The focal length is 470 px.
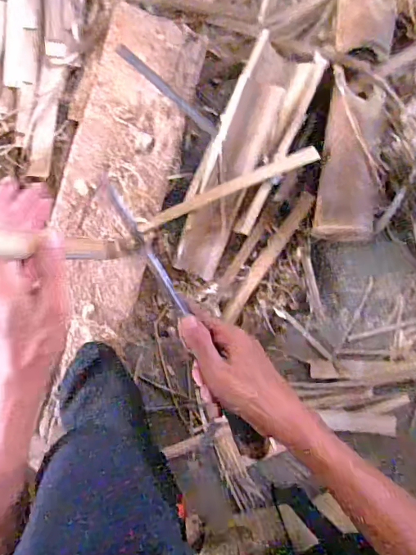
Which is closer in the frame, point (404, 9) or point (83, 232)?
point (83, 232)

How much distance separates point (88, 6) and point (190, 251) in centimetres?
33.2

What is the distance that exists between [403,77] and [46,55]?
0.449 metres

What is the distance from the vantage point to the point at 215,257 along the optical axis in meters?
0.577

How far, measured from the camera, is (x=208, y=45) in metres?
0.579

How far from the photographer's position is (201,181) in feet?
1.805

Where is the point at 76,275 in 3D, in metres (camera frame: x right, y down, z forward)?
(-0.151, -0.003, 0.525)

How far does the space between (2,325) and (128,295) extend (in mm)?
221

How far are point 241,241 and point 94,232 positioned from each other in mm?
179

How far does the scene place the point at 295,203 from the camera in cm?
58.0

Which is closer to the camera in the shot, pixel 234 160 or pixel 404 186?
pixel 234 160

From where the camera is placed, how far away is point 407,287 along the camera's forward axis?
636 mm

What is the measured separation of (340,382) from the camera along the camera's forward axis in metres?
0.634

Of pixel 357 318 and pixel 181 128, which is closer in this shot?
pixel 181 128

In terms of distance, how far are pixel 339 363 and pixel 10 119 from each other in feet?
1.694

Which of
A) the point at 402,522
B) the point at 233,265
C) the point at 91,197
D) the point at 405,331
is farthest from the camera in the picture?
the point at 405,331

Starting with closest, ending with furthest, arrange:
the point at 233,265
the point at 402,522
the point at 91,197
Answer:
the point at 402,522
the point at 91,197
the point at 233,265

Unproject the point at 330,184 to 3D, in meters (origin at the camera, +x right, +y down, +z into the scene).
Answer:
(0.148, -0.115, 0.577)

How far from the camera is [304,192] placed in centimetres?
57.9

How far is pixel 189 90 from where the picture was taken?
1.758 feet

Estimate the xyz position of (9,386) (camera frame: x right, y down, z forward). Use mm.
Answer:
(-143, 78, 329)

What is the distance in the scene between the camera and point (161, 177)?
545 millimetres

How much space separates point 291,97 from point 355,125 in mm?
83
